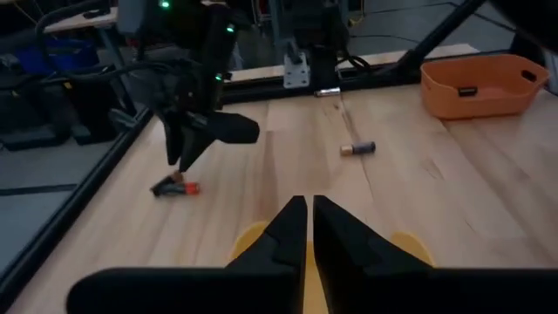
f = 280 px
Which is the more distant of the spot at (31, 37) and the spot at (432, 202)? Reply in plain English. The spot at (31, 37) is the farther one.
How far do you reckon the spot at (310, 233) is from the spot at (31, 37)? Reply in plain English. It comes to 374.6cm.
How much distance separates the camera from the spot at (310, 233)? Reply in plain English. The depth is 30.8cm.
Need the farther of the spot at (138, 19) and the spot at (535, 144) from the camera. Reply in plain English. That's the spot at (535, 144).
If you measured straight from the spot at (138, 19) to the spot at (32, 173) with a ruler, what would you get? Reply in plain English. I'd say 244.7cm.
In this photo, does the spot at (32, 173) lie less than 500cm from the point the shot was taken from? Yes
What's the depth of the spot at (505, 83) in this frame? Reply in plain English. Approximately 46.7cm.
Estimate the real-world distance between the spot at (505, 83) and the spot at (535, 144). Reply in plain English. About 14.8cm apart.
